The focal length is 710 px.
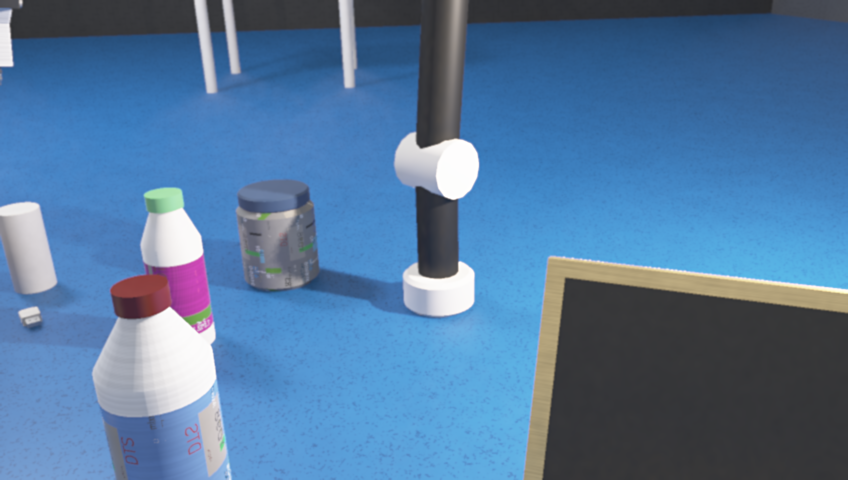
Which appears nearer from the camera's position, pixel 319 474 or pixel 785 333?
pixel 785 333

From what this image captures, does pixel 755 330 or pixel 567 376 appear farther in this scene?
pixel 567 376

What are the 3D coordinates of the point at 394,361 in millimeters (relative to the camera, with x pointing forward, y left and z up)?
(607, 25, -104)

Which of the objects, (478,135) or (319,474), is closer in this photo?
(319,474)

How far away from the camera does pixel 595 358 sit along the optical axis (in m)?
0.329

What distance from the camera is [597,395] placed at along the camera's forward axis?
1.078 feet

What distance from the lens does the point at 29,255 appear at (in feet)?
2.434

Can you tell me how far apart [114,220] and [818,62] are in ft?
6.910

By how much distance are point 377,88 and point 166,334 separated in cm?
163.4

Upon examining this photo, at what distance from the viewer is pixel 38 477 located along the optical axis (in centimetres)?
47.9

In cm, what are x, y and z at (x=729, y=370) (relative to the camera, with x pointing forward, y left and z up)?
(31.0, -13.3, -5.7)

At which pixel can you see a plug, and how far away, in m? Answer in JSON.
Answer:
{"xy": [30, 317], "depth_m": 0.686}

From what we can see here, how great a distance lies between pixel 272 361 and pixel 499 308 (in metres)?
0.223

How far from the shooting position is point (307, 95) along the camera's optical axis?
1877 millimetres

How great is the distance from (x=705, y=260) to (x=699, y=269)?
2.8 centimetres

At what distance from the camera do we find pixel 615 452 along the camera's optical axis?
32.5cm

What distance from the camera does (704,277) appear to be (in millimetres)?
315

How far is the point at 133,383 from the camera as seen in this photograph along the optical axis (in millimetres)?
377
